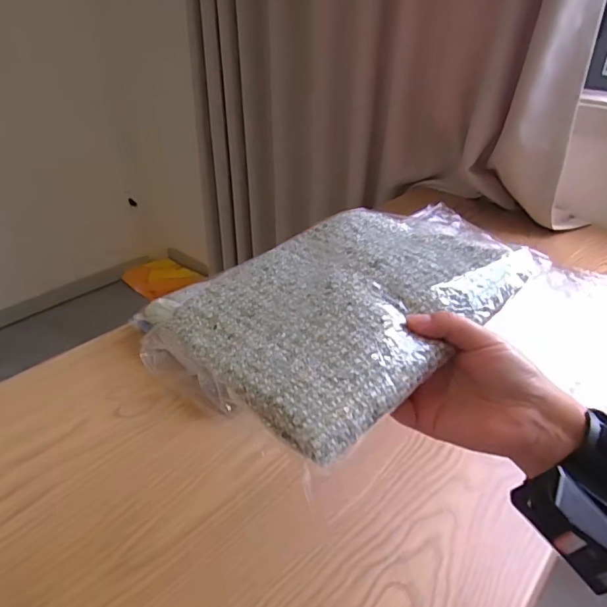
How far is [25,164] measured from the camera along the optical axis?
1965 millimetres

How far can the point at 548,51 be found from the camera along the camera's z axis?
0.848m

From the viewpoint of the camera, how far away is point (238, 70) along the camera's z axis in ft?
4.567

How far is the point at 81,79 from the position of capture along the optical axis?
1.988 m

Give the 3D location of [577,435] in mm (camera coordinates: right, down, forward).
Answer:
(164, 79, 283)

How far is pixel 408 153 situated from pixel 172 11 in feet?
4.705

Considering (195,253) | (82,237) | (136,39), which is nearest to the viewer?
(136,39)

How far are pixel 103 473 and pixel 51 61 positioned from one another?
2.000 metres

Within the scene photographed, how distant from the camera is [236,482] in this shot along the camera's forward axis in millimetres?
476

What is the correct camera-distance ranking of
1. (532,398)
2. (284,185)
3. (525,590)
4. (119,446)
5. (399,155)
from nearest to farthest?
1. (532,398)
2. (525,590)
3. (119,446)
4. (399,155)
5. (284,185)

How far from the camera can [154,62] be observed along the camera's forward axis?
207.0 centimetres

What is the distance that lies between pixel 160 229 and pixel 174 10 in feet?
3.122

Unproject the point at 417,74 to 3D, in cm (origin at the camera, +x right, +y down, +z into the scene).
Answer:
(25.7, -51.6, 106.2)

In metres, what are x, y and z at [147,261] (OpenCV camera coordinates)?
(-0.773, -0.210, 2.336)

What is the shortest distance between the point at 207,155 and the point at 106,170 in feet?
2.847

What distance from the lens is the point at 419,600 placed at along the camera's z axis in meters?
0.391

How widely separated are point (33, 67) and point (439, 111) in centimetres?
167.1

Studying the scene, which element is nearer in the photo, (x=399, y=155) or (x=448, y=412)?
(x=448, y=412)

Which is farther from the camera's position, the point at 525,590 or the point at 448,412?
the point at 525,590

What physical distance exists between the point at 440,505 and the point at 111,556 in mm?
311

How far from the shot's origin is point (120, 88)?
6.788 ft

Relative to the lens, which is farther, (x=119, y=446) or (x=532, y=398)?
(x=119, y=446)

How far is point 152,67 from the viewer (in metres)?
2.081
